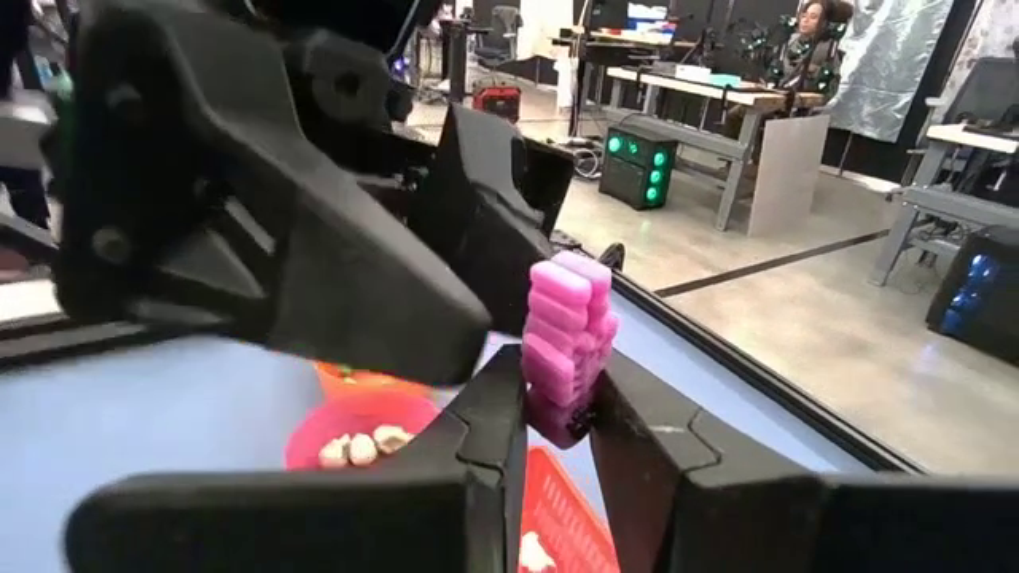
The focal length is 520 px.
<question>Tell me the x, y and z of the magenta-pink ribbed trinket as seen from the camera, in cm, with x right, y down, z forward.</question>
<answer>(1.0, 0.9, 8.7)</answer>
